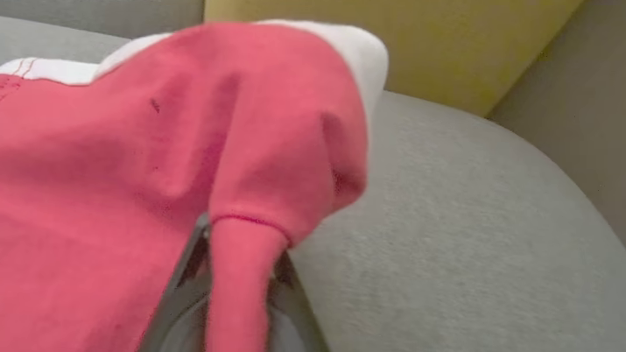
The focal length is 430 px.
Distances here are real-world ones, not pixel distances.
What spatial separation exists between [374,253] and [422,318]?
0.03 metres

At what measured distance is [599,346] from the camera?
0.22 metres

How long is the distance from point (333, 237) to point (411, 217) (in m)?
0.05

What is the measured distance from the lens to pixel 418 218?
8.87 inches

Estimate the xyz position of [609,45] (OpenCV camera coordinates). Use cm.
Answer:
(21.1, -9.4, 35.1)

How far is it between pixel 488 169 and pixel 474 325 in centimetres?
12.4

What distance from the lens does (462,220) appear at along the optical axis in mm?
240

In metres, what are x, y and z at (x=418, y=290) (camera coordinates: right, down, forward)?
(0.044, 0.049, 0.193)

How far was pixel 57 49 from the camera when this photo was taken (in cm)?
21.1

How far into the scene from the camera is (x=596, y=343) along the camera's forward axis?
217 mm

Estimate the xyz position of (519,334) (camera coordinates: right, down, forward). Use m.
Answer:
(0.087, 0.068, 0.201)

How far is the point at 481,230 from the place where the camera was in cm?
24.2

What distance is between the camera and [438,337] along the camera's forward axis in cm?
18.1

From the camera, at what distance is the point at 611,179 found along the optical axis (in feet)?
1.18

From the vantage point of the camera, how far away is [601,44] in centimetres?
35.6

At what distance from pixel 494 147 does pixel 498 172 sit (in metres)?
0.03

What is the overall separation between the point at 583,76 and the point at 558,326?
228 mm
